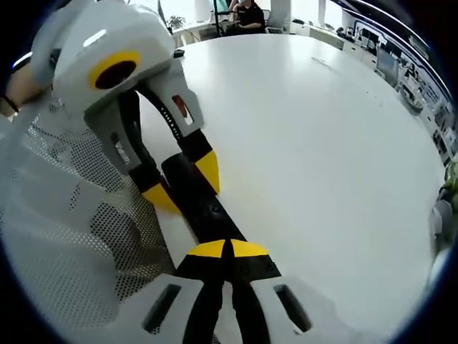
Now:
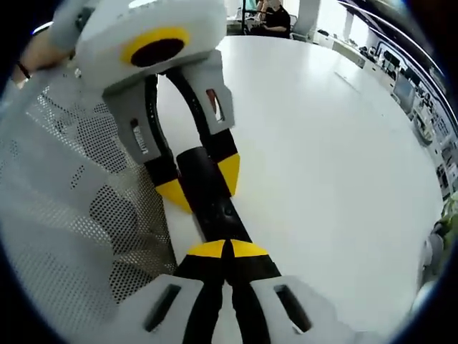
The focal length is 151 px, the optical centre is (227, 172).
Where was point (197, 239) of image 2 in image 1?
[190, 237]
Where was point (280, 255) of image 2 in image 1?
[275, 246]
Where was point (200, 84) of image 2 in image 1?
[166, 93]
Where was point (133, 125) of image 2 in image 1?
[114, 140]
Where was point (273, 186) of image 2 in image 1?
[259, 178]
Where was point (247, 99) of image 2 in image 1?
[226, 98]
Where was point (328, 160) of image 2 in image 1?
[315, 145]
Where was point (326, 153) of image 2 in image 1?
[312, 137]
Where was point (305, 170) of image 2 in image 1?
[291, 158]
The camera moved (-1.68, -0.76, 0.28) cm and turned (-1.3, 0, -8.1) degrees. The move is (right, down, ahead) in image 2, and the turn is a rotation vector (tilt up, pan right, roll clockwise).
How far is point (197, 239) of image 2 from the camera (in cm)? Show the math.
Match in image 1: (190, 237)
Lens distortion: too large to triangulate
Estimated depth ~ 13.8 cm
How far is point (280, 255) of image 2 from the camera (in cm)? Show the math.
Match in image 1: (275, 246)
Lens distortion: too large to triangulate
Estimated depth ~ 12.8 cm
